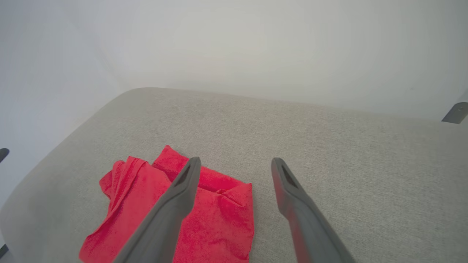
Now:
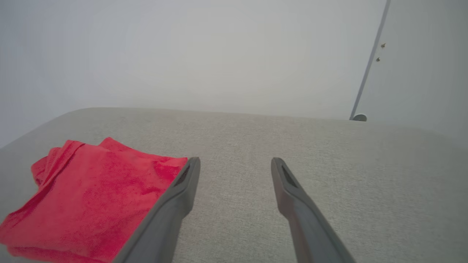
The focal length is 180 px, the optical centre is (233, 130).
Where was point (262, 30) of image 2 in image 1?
out of view
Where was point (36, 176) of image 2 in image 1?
[105, 192]
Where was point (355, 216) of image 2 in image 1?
out of view
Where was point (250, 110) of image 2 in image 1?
[311, 93]
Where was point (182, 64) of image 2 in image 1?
[232, 39]
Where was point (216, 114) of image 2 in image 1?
[276, 111]
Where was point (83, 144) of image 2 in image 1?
[144, 163]
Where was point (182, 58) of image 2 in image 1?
[232, 33]
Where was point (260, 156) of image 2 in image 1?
[342, 188]
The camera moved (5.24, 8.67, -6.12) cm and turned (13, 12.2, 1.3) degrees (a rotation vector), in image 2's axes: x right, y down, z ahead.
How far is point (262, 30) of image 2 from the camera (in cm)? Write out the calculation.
Same point in image 1: out of view, so can't triangulate
Estimated depth ≈ 51.0 cm
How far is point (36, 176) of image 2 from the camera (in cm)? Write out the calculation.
Same point in image 1: (105, 192)
Lens distortion: too large to triangulate
Estimated depth ≈ 25.9 cm
